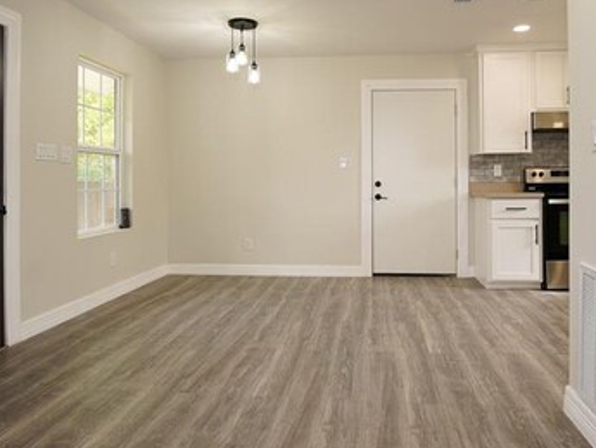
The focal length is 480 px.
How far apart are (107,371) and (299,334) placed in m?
1.21

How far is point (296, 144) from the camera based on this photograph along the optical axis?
5.25m

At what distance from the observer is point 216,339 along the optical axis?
3.33 meters

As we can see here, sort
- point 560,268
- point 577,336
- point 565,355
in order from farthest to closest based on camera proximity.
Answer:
point 560,268, point 565,355, point 577,336

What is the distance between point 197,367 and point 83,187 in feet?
6.83

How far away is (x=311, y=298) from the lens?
442cm

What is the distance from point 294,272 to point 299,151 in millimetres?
1334

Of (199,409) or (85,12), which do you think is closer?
(199,409)

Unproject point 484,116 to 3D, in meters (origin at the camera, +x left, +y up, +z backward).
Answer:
(-1.89, 1.10, -4.70)

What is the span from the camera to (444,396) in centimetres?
242

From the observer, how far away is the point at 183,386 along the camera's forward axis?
2620 mm

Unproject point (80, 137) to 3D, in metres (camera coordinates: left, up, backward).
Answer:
(1.79, 0.73, -4.00)

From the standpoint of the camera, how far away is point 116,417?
2305 millimetres

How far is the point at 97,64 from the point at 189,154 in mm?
1541

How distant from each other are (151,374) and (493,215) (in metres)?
3.39

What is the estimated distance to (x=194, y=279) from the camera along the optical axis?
17.4ft

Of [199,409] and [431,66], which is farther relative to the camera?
[431,66]

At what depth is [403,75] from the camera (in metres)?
5.06

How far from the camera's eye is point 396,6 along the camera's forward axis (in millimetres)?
3526

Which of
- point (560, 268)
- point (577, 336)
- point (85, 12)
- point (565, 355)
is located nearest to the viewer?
point (577, 336)

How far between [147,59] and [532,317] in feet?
14.2

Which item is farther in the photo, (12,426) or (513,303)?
(513,303)

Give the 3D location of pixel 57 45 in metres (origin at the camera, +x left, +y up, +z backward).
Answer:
(1.79, 1.35, -3.55)
